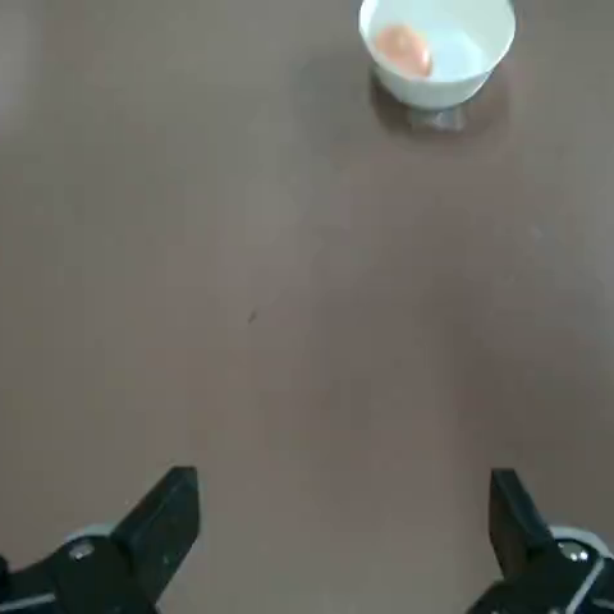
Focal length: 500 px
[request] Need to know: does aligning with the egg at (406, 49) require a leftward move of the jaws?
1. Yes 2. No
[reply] 2
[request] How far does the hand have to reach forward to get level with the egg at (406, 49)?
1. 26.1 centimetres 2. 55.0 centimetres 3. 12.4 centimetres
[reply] 1
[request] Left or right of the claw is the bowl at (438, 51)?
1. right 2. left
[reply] 1
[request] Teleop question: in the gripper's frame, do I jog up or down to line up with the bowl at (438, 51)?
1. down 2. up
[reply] 2
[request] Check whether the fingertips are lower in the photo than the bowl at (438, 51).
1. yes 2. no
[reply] 1
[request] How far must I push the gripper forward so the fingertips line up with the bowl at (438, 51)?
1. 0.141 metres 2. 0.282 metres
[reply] 2
